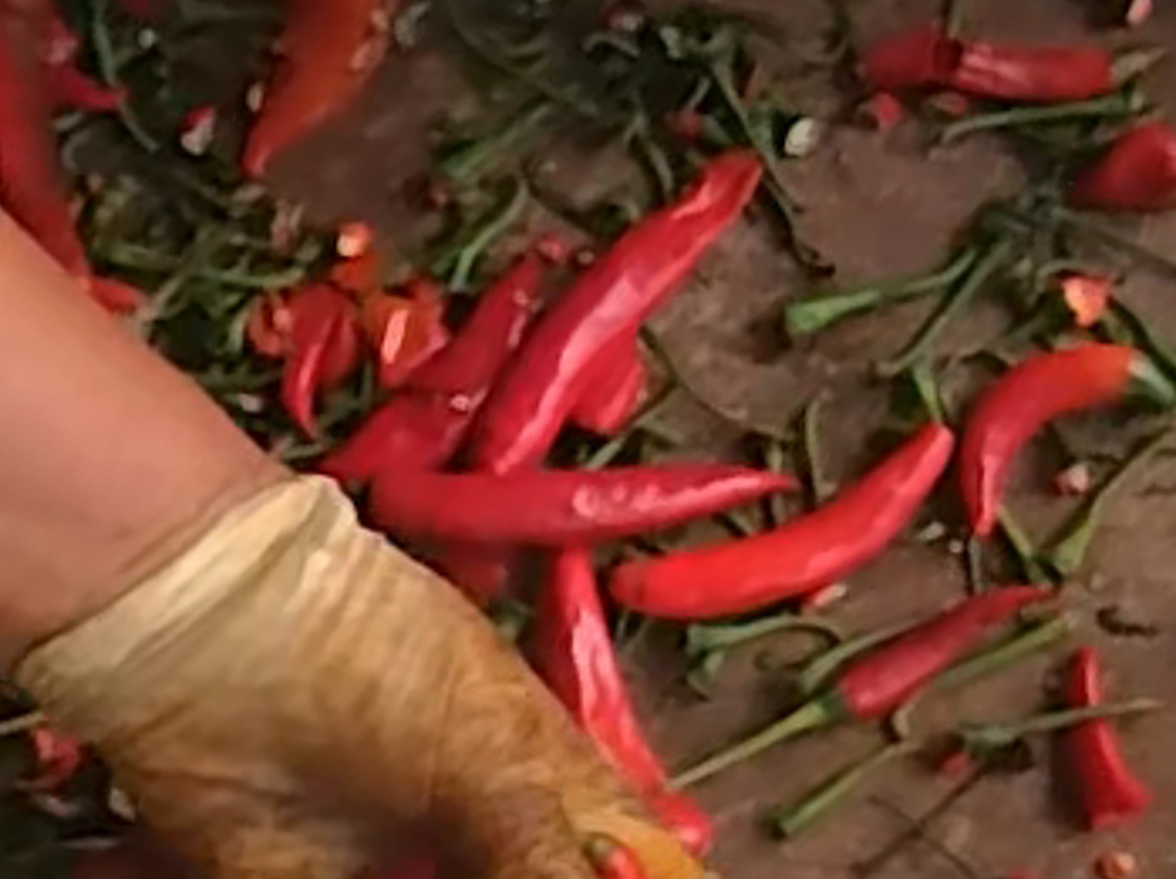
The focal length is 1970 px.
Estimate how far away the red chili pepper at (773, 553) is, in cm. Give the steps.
Edges: (613, 600), (954, 443)
Physical size ≈ 9.5 cm
Apparent size = sqrt((954 - 613)^2 + (600 - 443)^2) = 375 px
Depth = focal length * physical size / apparent size = 1970 * 9.5 / 375 = 49.9 cm
